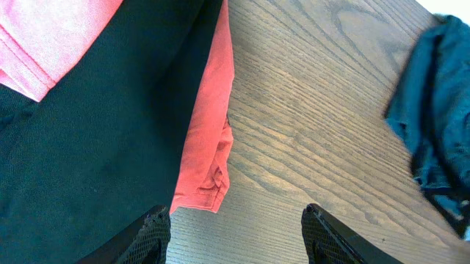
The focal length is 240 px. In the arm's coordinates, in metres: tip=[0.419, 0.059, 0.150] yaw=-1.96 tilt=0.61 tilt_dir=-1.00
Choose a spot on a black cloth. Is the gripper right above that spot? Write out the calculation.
Black cloth: pixel (92, 142)
Going straight down, the gripper lands at: (180, 171)
Error right in the image ≈ -0.072 m
Error up in the image ≈ 0.027 m
Image right, in the arm's axes = (cos(yaw), sin(yaw)) = (cos(-1.96), sin(-1.96)) = (-0.379, -0.925)
Image up, in the arm's axes = (-sin(yaw), cos(yaw)) = (0.925, -0.379)
Move = error right * image right + error up * image up = -0.072 * (-0.379, -0.925) + 0.027 * (0.925, -0.379) = (0.052, 0.056) m
Goal = tip + move = (0.419, 0.059) + (0.052, 0.056) = (0.471, 0.115) m
Length of the move = sqrt(0.052^2 + 0.056^2) = 0.076 m
Lined up (within 0.02 m)? 0.076 >= 0.02, so no
